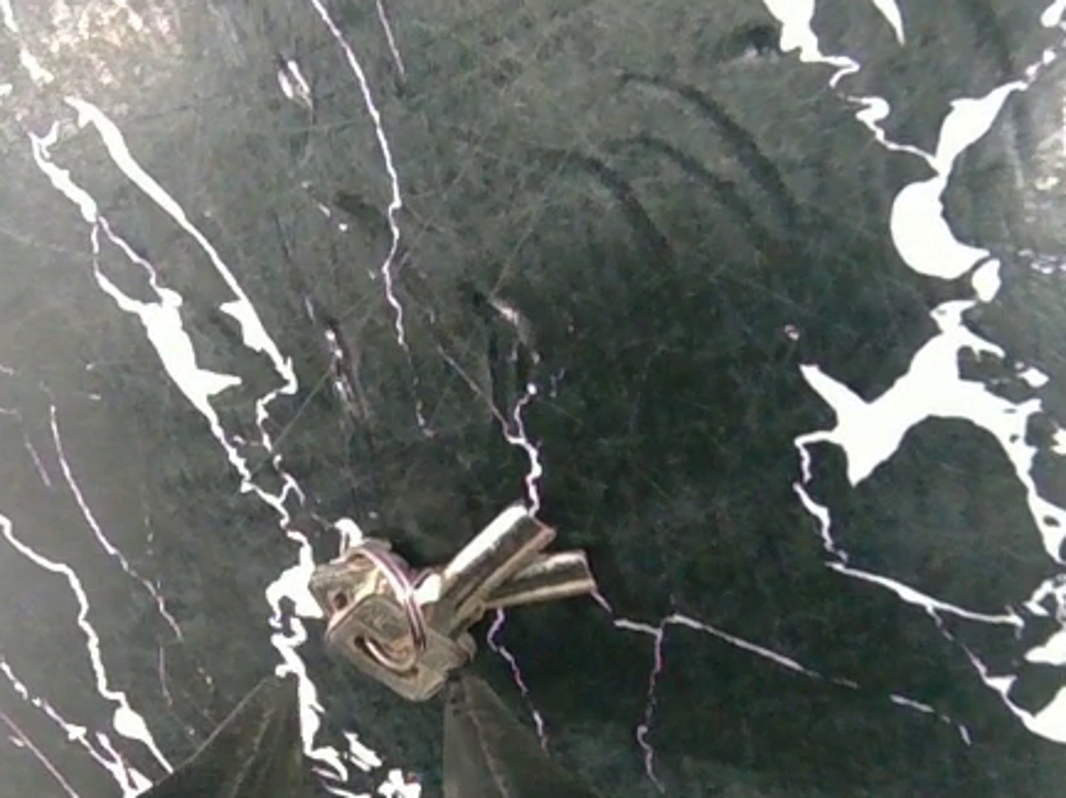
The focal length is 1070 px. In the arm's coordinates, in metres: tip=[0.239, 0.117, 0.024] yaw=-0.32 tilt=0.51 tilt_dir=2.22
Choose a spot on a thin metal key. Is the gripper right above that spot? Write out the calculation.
Thin metal key: pixel (400, 609)
Going straight down, the gripper lands at: (354, 648)
Error right in the image ≈ 0.008 m
Error up in the image ≈ 0.009 m
Image right, in the arm's axes = (cos(yaw), sin(yaw)) = (cos(-0.32), sin(-0.32)) = (0.949, -0.315)
Image up, in the arm's axes = (-sin(yaw), cos(yaw)) = (0.315, 0.949)
Move = error right * image right + error up * image up = 0.008 * (0.949, -0.315) + 0.009 * (0.315, 0.949) = (0.010, 0.006) m
New position = tip + move = (0.239, 0.117) + (0.010, 0.006) = (0.249, 0.123) m
Distance to move = sqrt(0.010^2 + 0.006^2) = 0.012 m
Lined up (within 0.02 m)? 0.012 < 0.02, so yes
